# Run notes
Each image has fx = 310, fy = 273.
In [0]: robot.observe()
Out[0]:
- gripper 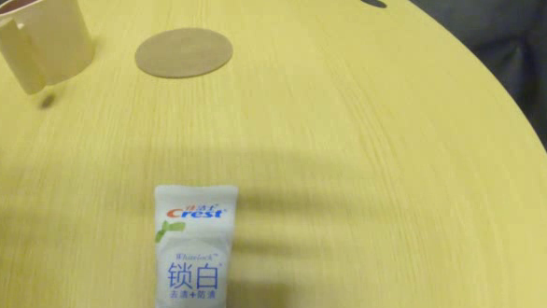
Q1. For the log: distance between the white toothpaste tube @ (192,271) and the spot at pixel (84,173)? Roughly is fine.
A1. 4 in

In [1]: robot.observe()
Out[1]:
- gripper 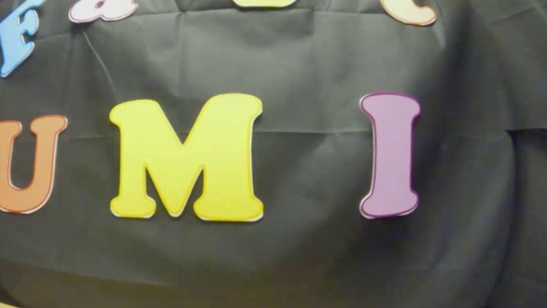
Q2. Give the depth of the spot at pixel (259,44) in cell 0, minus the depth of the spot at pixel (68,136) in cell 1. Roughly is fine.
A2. -12 in

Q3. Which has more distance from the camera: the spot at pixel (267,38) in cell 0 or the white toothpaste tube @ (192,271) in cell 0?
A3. the spot at pixel (267,38) in cell 0

